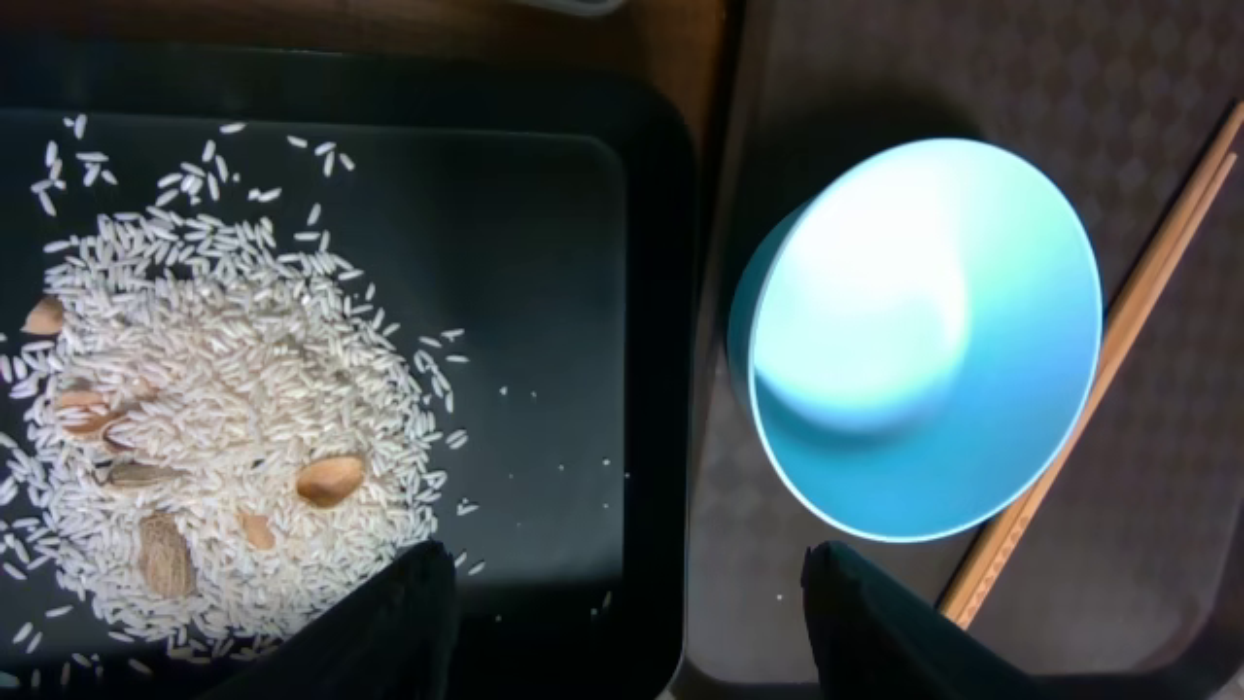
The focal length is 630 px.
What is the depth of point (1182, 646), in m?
0.298
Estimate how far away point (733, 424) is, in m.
0.226
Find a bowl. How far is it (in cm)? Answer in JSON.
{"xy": [914, 333], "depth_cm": 23.3}
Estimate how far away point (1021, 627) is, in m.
0.274
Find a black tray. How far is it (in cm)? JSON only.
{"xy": [512, 216], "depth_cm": 19.6}
